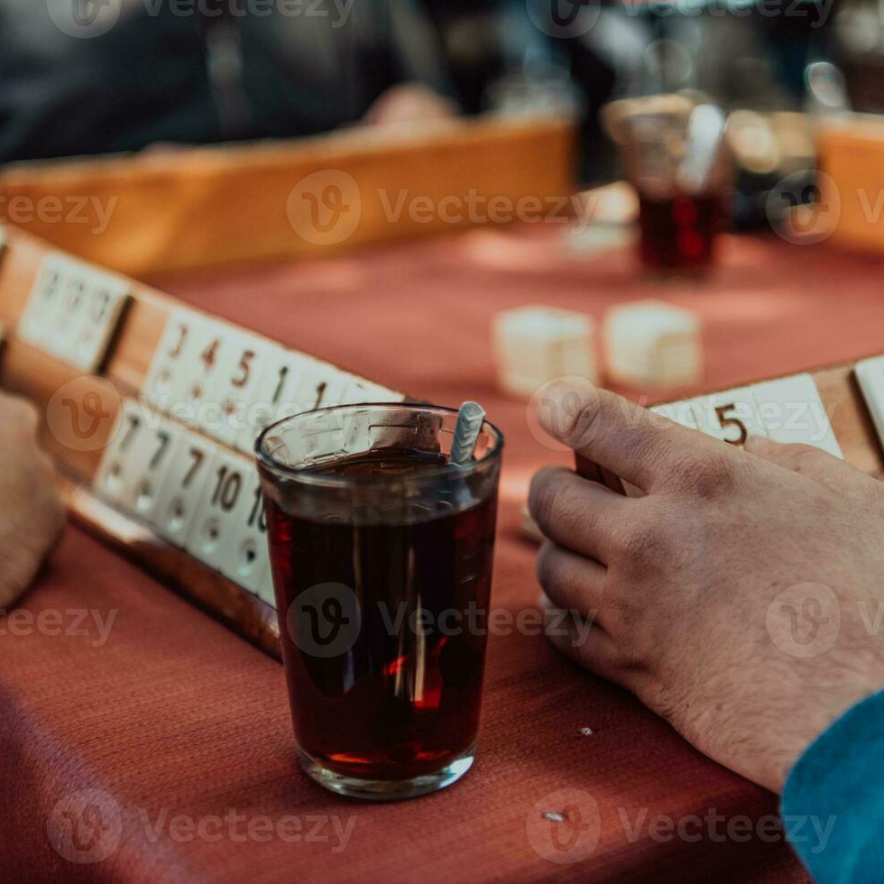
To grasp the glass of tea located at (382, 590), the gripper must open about 5 cm.
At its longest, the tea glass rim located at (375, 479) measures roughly 6 cm.
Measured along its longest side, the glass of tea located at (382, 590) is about 10 cm.
